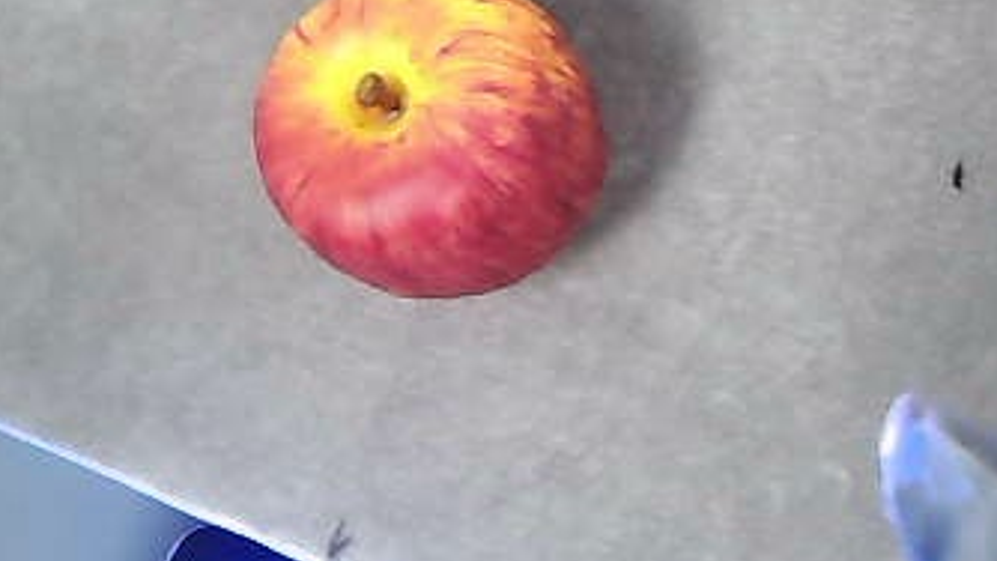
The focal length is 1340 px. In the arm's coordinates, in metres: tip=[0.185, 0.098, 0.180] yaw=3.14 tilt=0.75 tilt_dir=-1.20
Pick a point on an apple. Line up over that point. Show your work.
Apple: at (428, 132)
Going straight down, the gripper lands at: (684, 532)
Gap right in the image ≈ -0.037 m
Gap up in the image ≈ 0.072 m
Image right, in the arm's axes = (cos(yaw), sin(yaw)) = (cos(3.14), sin(3.14)) = (-1.000, 0.002)
Image up, in the arm's axes = (-sin(yaw), cos(yaw)) = (-0.002, -1.000)
Move = gap right · image right + gap up · image up = -0.037 · (-1.000, 0.002) + 0.072 · (-0.002, -1.000) = (0.037, -0.072) m
Target = tip + move = (0.185, 0.098) + (0.037, -0.072) = (0.222, 0.026) m
Distance to move = √(0.037² + (-0.072)²) = 0.081 m
Already lined up (within 0.02 m)? 0.081 ≥ 0.02, so no
